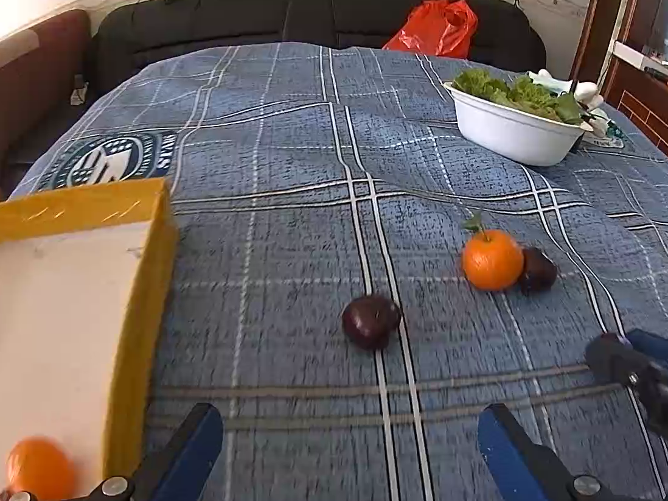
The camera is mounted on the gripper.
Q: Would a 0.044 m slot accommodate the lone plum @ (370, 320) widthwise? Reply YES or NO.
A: YES
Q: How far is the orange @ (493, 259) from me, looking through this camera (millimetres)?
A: 203 mm
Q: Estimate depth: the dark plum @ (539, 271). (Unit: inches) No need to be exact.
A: 8 in
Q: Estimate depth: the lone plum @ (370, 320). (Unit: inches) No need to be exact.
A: 7 in
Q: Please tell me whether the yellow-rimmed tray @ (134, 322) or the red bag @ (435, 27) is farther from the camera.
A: the red bag
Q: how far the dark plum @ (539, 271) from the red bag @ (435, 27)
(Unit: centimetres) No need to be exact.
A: 98 cm
